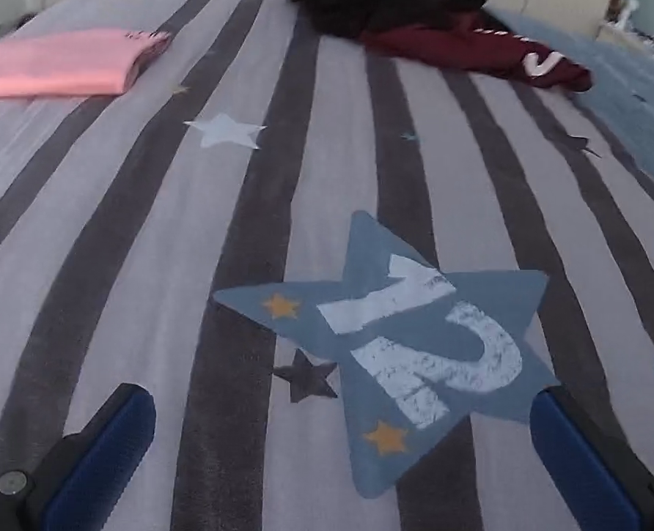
### Is the point at (160, 476) at less than 10 centimeters from the camera?
no

### What distance separates the point at (240, 33) from the camera? No need to be exact. Use a full sentence.
Seen from the camera, the point at (240, 33) lies at a depth of 55 centimeters.

### Range to the point at (149, 452)? No need to be exact. Use a full sentence.
The distance between the lens and the point at (149, 452) is 18 centimeters.

### Could you estimate how far the point at (553, 110) is from the camera? No need to be exact. Use a full sentence.
The camera sees the point at (553, 110) at a depth of 51 centimeters.

### ok so the point at (401, 135) and the point at (116, 275), which one is further away from the camera in this shot
Use a full sentence.
Of the point at (401, 135) and the point at (116, 275), the one with the larger depth is the point at (401, 135).

### depth from camera for the point at (543, 201)
No need to be exact. Use a full sentence.
Relative to the camera, the point at (543, 201) sits at a depth of 35 centimeters.

